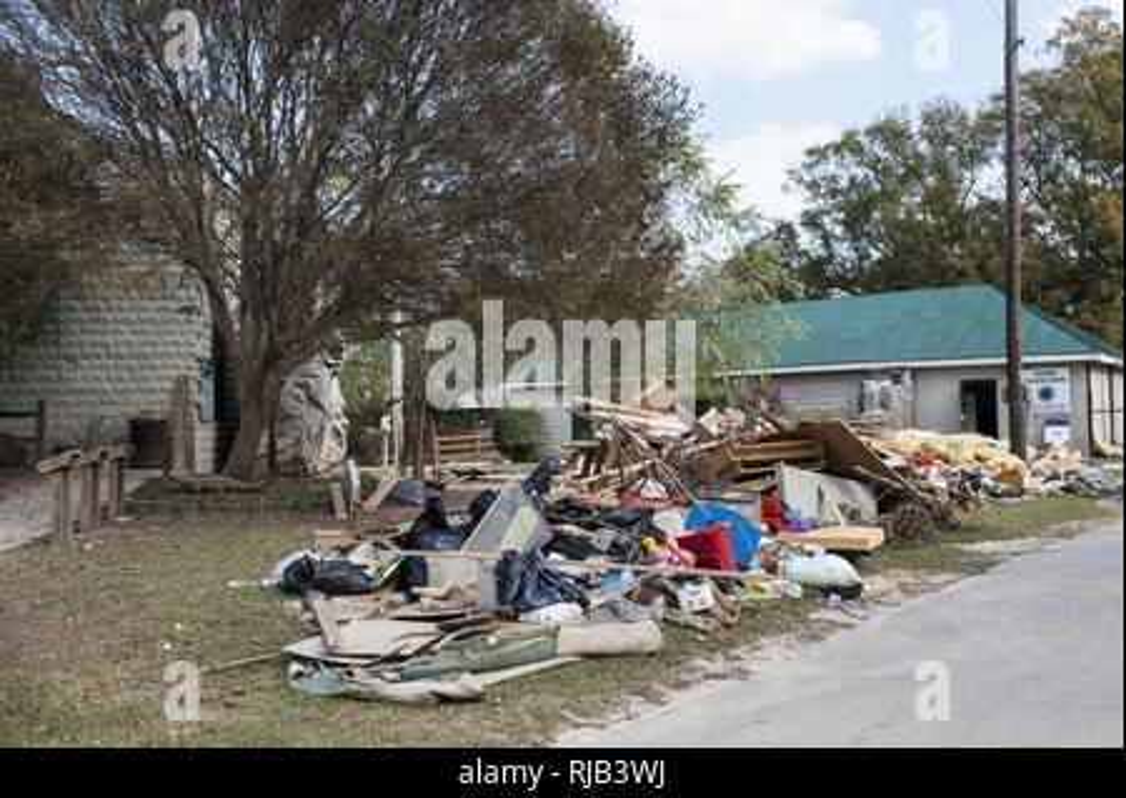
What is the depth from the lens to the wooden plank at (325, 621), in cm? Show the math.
Edges: (313, 592), (336, 650)
Real size across the view ~ 42.6 cm
Size in the image = sqrt((336 - 313)**2 + (650 - 592)**2) = 62 px
Focal length ~ 1210 px
Distance = focal length * real size / size in the image = 1210 * 42.6 / 62 = 831.4 cm
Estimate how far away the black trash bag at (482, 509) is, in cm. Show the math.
Edges: (498, 490), (472, 527)
Real size across the view ~ 41.3 cm
Size in the image = sqrt((498 - 472)**2 + (527 - 490)**2) = 45 px
Distance = focal length * real size / size in the image = 1210 * 41.3 / 45 = 1110.5 cm
